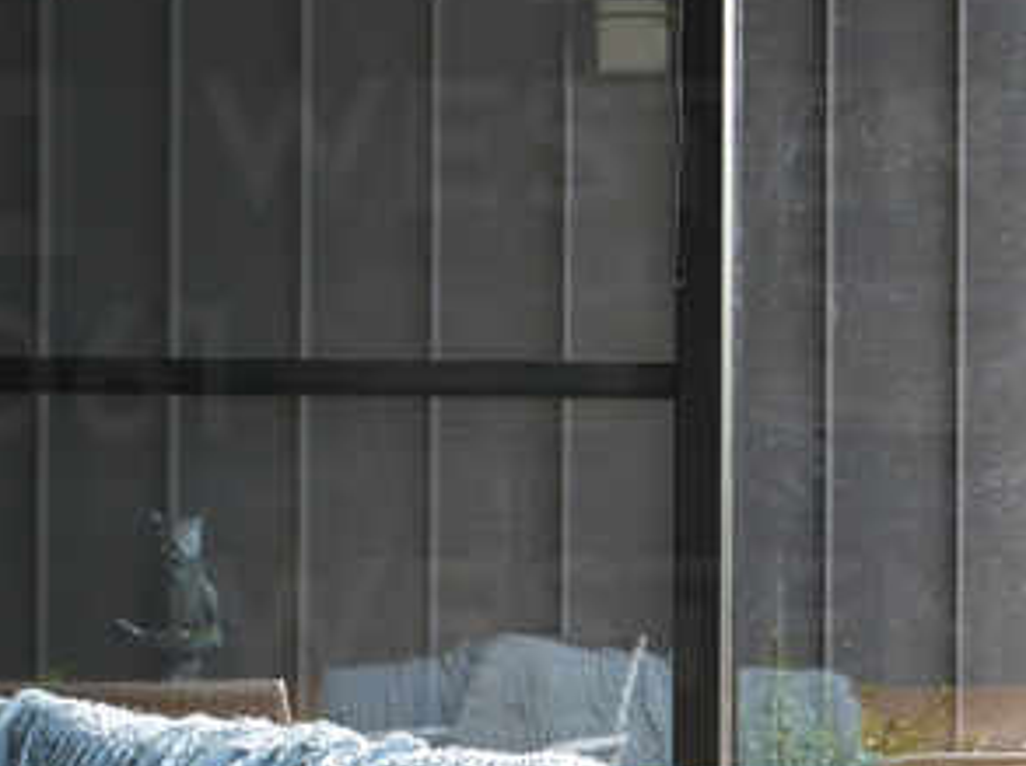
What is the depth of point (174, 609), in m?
3.961
